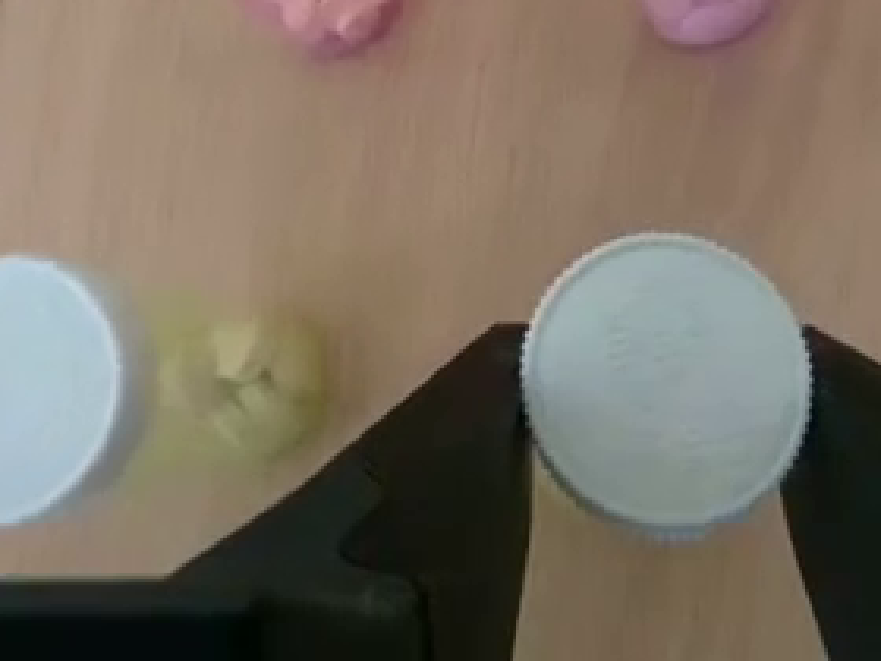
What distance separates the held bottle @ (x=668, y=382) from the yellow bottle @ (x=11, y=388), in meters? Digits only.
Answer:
0.065
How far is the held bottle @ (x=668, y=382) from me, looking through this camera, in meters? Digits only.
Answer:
0.090
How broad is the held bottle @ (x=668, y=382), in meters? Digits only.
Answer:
0.025
